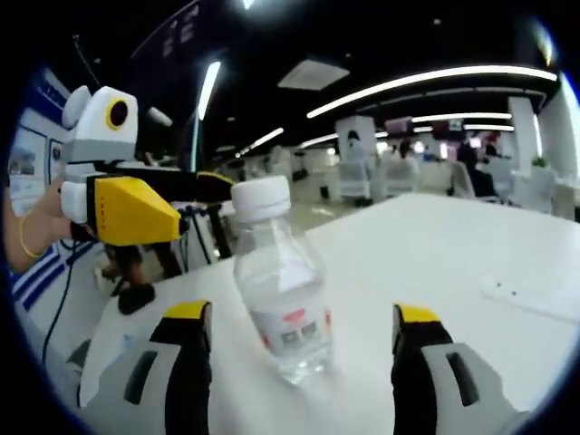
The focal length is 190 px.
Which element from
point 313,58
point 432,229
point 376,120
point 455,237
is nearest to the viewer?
point 455,237

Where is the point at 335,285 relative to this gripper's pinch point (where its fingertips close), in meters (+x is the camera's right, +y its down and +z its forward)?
(0.045, 0.044, 0.155)

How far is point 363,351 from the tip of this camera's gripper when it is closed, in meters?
0.100

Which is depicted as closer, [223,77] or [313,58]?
[313,58]

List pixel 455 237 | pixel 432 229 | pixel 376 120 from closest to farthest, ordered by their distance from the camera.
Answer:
pixel 455 237, pixel 432 229, pixel 376 120

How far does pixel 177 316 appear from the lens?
7.8 centimetres

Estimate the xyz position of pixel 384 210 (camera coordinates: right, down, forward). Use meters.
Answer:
(0.291, -0.035, 0.612)

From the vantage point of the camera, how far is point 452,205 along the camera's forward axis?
0.538 metres

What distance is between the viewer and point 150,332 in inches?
7.50

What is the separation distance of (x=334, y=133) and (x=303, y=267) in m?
5.454

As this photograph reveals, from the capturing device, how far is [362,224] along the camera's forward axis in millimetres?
521

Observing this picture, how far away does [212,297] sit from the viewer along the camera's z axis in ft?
0.936

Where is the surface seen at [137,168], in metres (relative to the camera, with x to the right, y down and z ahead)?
(-0.138, -0.045, 0.117)

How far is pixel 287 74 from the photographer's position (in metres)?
2.386

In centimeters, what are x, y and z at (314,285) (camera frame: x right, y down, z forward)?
(0.9, 3.7, 10.6)

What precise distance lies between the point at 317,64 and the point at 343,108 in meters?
2.748

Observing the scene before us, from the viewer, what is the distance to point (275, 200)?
96mm

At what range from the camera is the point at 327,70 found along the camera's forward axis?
2.306 meters

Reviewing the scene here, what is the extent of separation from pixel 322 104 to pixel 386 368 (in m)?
4.977

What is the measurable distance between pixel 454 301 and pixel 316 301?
216 mm

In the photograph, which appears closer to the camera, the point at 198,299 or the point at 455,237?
the point at 198,299

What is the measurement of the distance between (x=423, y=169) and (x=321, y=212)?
2.542m

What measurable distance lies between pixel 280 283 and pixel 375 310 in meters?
0.177

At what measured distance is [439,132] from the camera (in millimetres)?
2131

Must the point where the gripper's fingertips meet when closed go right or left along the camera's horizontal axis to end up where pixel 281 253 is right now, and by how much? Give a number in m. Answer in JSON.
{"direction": "left", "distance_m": 0.021}

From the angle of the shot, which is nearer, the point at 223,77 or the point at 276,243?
the point at 276,243

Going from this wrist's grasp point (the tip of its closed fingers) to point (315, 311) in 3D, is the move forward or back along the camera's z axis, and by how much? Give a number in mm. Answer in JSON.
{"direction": "back", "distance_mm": 21}
